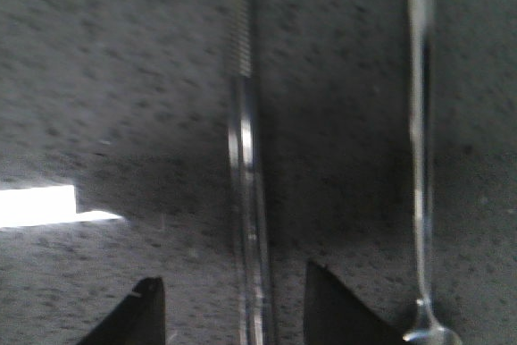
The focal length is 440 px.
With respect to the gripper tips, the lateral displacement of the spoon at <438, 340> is 3.3 inches to the right.
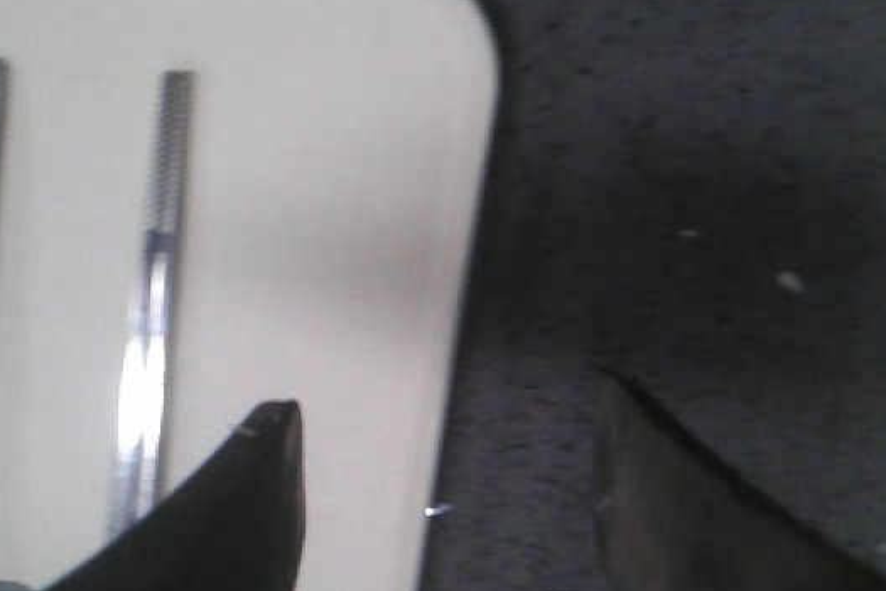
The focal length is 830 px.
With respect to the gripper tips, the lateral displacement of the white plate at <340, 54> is 1.1 inches to the left.
